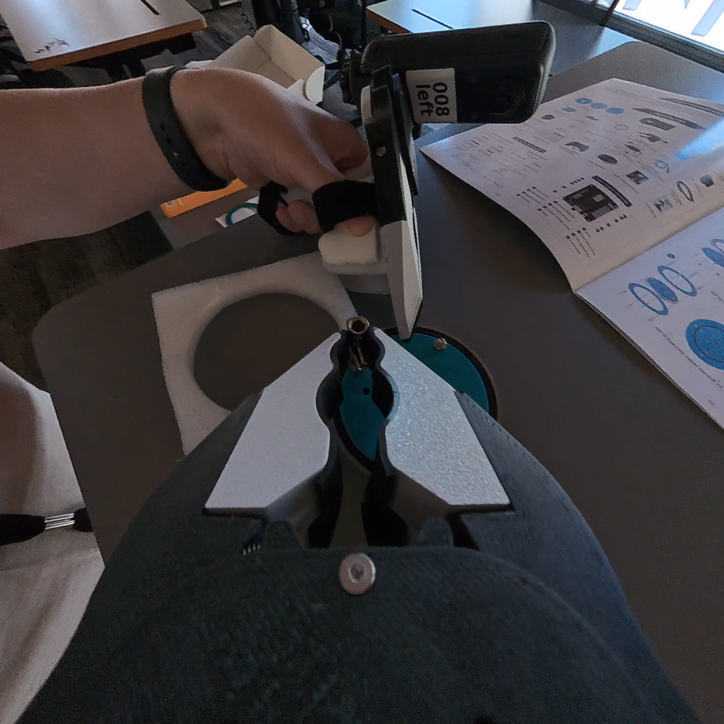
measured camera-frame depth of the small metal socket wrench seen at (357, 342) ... 13.9 centimeters.
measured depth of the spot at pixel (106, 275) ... 161.0 centimeters.
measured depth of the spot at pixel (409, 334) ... 17.7 centimeters.
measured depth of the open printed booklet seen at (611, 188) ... 25.6 centimeters.
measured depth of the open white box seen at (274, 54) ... 100.3 centimeters.
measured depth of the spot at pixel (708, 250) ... 24.4 centimeters.
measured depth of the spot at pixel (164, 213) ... 90.0 centimeters.
